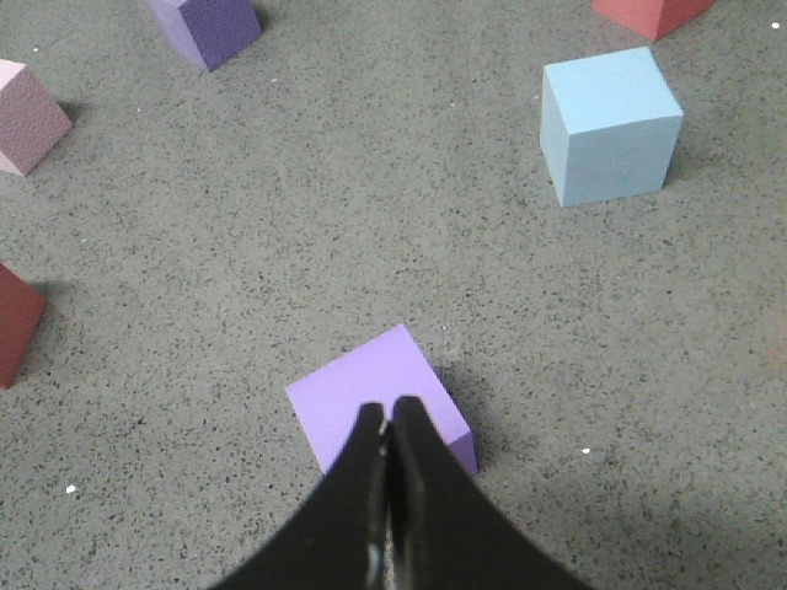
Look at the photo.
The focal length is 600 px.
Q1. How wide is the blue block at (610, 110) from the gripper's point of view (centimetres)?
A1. 8.7

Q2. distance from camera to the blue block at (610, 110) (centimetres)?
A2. 33.2

